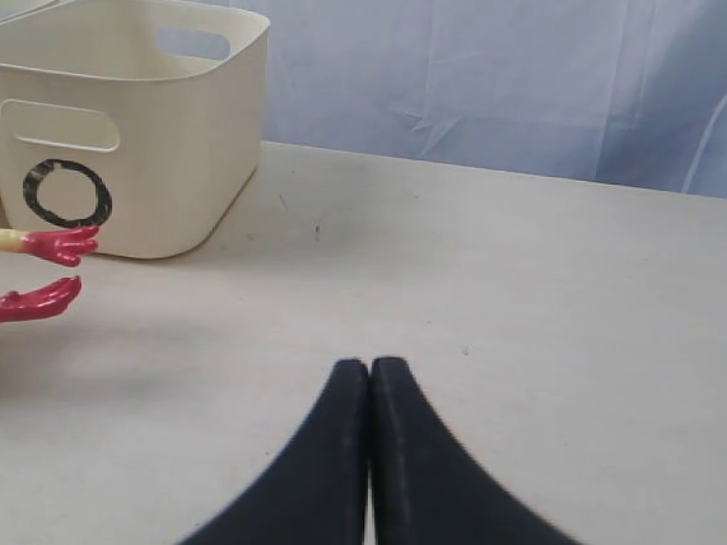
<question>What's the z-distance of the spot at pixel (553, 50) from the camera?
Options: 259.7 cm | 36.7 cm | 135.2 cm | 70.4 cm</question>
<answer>70.4 cm</answer>
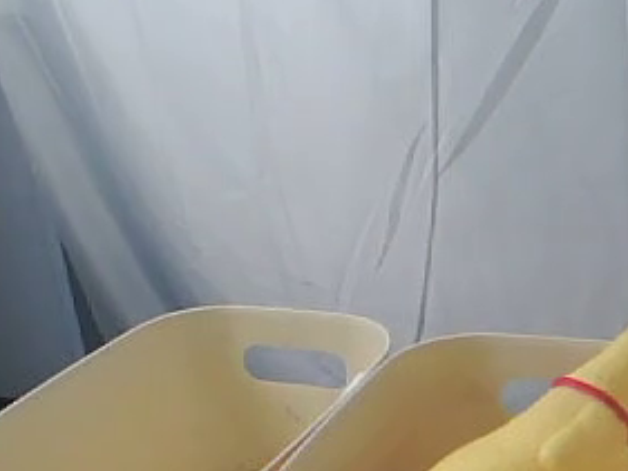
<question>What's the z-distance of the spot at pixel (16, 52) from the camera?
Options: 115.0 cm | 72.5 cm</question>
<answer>115.0 cm</answer>
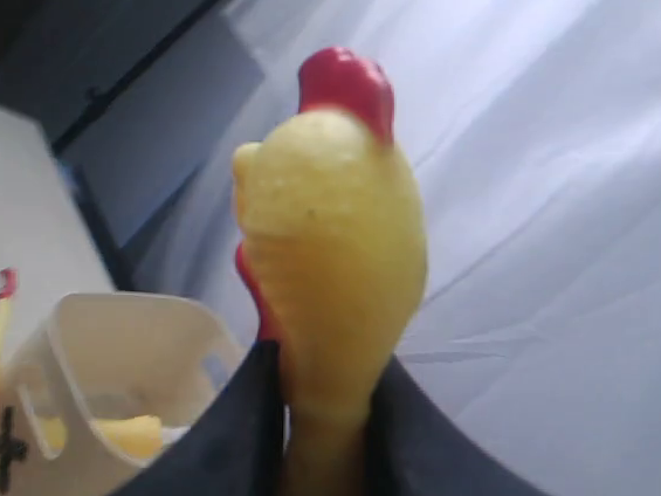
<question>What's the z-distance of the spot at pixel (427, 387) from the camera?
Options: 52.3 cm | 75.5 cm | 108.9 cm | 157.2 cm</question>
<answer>75.5 cm</answer>
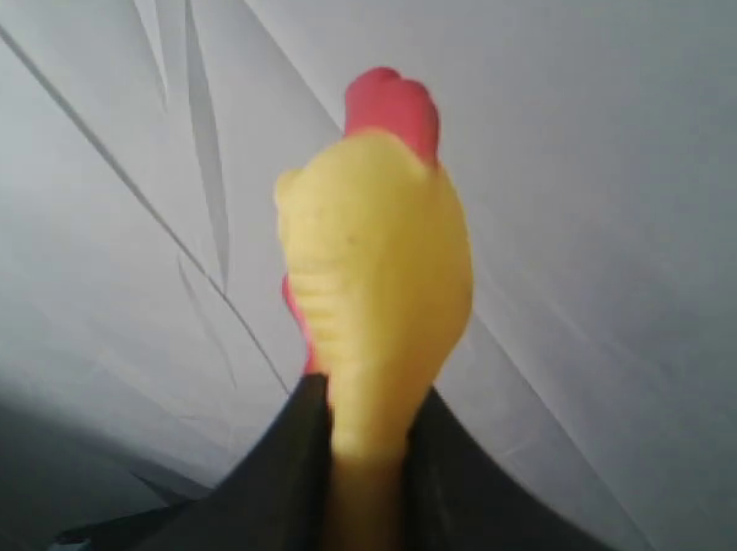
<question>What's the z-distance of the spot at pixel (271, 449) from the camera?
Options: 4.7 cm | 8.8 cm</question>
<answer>8.8 cm</answer>
